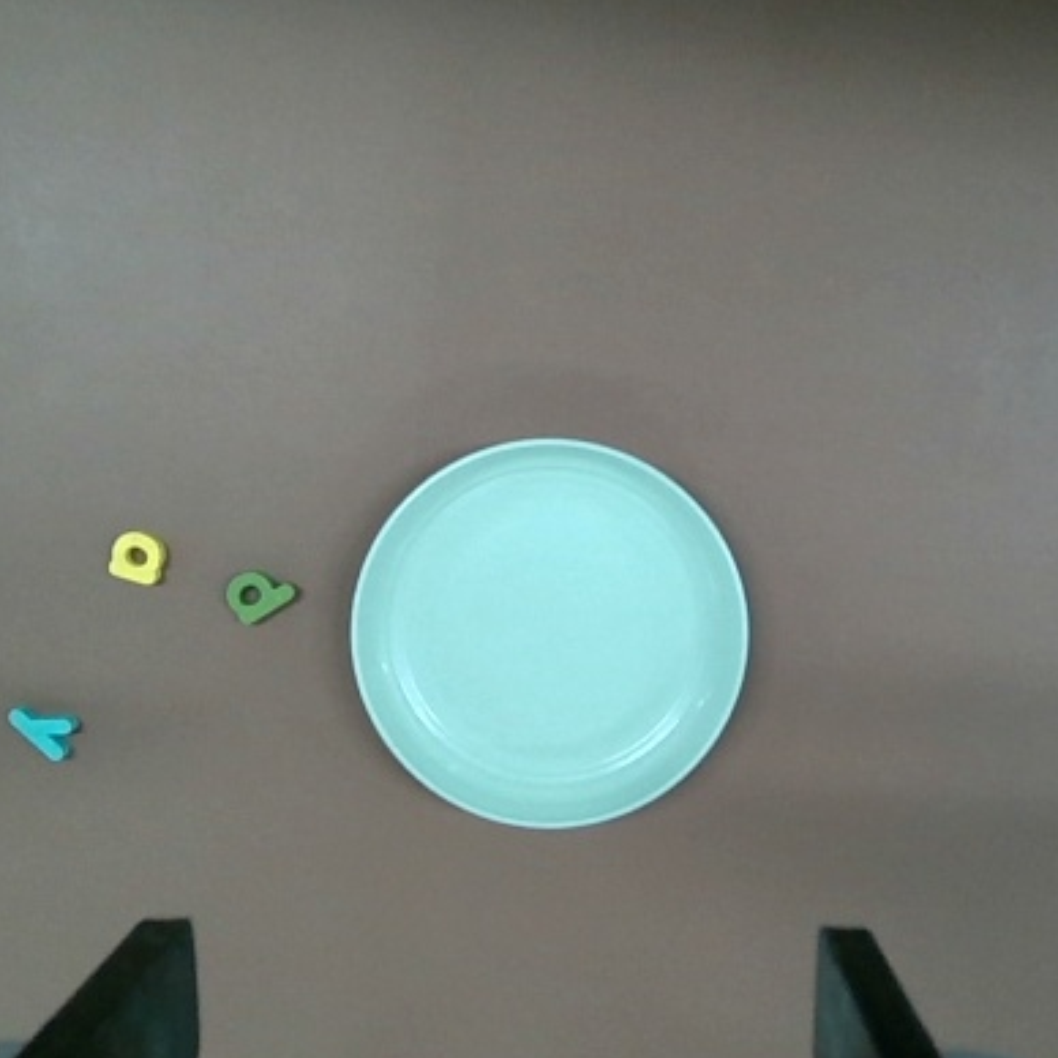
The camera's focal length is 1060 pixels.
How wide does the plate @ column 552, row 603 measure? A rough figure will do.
approx. 20 centimeters
